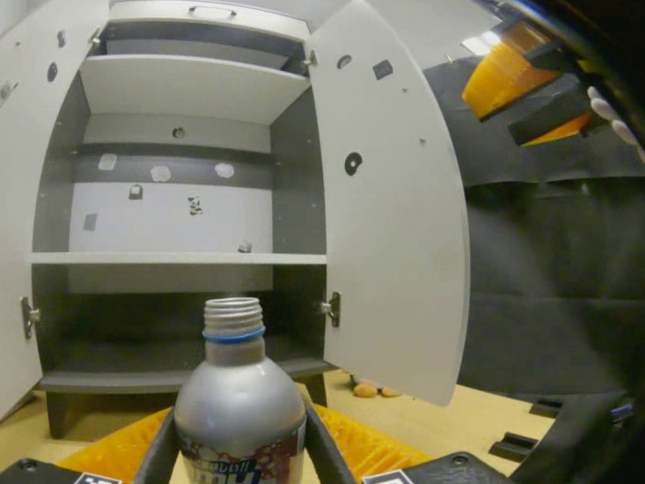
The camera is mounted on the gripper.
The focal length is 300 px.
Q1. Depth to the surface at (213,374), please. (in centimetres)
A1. Its depth is about 9.8 cm.

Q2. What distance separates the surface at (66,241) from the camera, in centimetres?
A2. Around 44.1 cm.

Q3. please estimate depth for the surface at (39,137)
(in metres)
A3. It's roughly 0.219 m from the lens.

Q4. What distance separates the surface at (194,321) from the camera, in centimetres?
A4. Its depth is about 59.0 cm.

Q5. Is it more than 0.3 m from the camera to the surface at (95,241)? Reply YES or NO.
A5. YES.

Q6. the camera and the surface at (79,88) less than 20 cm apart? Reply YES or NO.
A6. NO.

